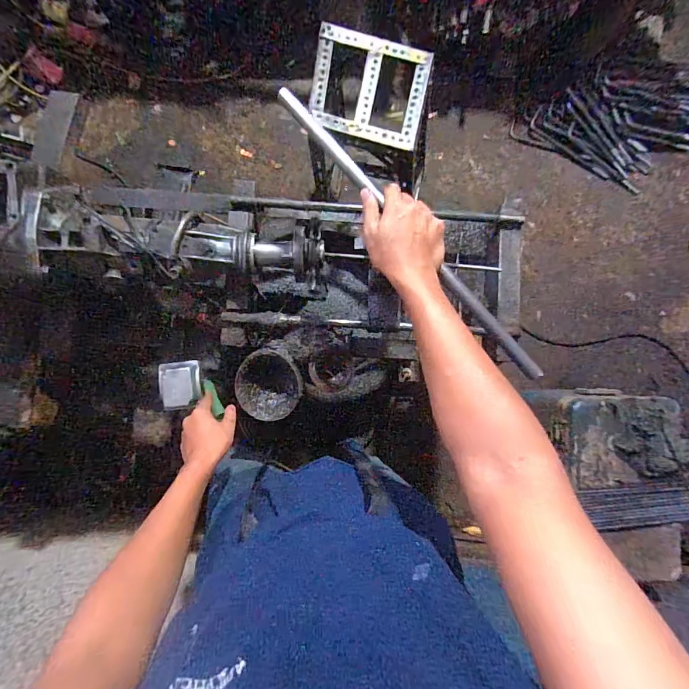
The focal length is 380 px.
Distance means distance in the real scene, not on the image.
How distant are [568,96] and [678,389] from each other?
1.195 metres

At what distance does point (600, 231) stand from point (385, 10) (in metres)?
1.103

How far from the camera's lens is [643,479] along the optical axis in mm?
1046

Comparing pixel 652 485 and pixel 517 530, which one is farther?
pixel 652 485

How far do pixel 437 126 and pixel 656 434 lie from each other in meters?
1.218

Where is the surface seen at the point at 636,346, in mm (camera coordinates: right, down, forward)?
(1086, 8, 1434)

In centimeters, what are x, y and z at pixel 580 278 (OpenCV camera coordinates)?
(90.8, -25.3, 148.1)

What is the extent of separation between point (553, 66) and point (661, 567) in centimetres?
162.3

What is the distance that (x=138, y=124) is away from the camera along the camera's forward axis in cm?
139.6

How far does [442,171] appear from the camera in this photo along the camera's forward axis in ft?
4.766

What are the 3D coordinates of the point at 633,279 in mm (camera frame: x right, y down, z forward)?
(1102, -249, 1470)

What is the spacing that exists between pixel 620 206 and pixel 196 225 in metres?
1.615

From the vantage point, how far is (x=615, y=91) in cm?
139.2

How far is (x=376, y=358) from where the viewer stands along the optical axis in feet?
2.438

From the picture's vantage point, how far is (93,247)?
1.851ft

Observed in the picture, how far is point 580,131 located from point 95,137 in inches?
68.89

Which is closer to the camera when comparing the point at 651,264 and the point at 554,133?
the point at 554,133

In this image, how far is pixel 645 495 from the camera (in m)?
1.048

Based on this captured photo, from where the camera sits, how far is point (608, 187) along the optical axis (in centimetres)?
147.3

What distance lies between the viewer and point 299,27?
1.265 m

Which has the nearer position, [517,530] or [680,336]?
[517,530]

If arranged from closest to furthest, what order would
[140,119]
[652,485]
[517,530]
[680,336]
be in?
[517,530], [652,485], [140,119], [680,336]

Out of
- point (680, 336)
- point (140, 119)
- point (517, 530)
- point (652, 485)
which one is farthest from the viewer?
point (680, 336)
